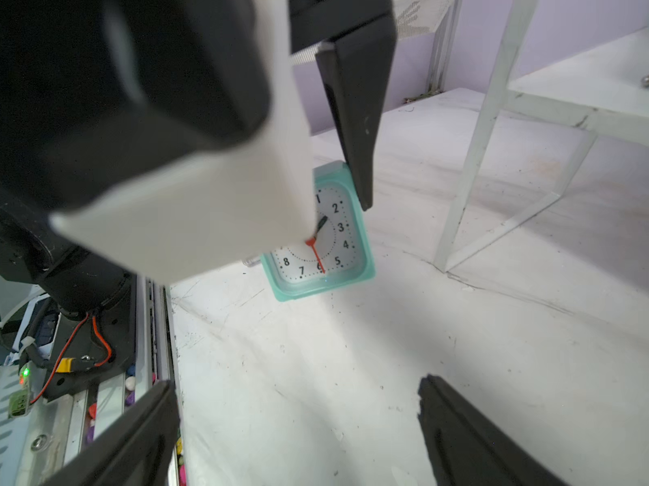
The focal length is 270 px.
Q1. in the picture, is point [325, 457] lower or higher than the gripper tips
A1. Lower

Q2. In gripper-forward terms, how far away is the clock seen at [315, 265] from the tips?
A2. Roughly 7.1 cm

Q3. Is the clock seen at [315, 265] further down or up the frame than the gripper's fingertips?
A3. Up

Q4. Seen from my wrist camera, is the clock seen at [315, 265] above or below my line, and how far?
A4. Up 0.5 cm

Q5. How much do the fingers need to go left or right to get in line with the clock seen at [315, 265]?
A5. Right 1.0 cm

